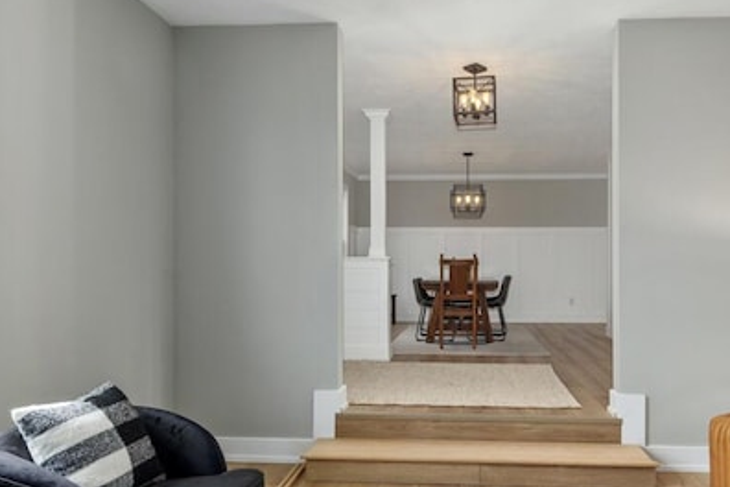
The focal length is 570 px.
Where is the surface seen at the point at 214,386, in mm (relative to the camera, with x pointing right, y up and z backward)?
(-934, -913, -3720)

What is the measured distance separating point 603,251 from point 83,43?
7.97 meters

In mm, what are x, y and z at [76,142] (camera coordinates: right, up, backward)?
(-1357, 469, -2967)

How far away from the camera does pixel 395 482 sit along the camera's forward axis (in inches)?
124

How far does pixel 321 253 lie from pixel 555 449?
184cm

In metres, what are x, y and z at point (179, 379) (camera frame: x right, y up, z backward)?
(-1.16, -0.87, -3.77)

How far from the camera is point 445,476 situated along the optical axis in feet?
10.2

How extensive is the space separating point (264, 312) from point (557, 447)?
198 centimetres

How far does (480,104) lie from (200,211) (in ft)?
6.48

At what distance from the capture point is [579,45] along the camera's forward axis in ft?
12.4

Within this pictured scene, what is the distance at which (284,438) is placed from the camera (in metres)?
3.62

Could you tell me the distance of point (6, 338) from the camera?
251cm

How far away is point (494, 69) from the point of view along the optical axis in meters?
4.35

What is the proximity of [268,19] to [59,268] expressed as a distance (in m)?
1.90

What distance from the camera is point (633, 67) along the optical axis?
334 cm

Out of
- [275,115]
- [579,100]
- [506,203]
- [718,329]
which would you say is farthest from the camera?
[506,203]

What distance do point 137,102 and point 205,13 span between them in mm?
687

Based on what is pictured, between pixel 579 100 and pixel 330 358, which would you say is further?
pixel 579 100

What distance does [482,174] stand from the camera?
9.37m

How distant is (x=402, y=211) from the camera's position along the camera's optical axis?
9.74 metres

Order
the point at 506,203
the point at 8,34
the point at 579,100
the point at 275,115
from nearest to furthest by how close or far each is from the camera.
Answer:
the point at 8,34
the point at 275,115
the point at 579,100
the point at 506,203

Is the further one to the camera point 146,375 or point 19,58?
point 146,375

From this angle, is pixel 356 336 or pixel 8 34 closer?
pixel 8 34
